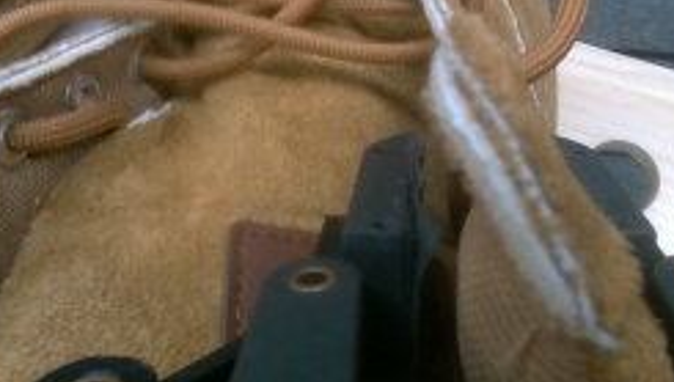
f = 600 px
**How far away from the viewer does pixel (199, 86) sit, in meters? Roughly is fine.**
0.14

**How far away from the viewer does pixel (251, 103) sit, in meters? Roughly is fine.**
0.13

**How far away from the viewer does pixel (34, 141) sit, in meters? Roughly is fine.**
0.11

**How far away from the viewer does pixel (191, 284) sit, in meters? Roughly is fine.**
0.10

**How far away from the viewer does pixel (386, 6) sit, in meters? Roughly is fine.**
0.14

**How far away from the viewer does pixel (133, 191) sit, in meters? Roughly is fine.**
0.12

